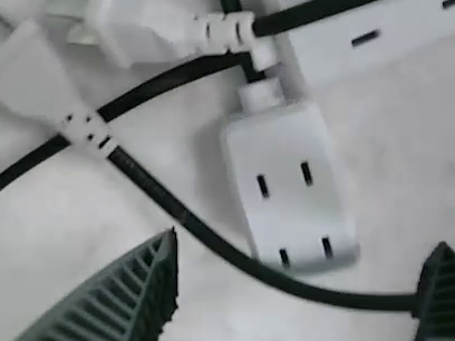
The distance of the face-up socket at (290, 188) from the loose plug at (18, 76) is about 7.1 centimeters.
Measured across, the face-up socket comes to 2.5 centimeters.
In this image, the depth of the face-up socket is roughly 12.6 centimeters.
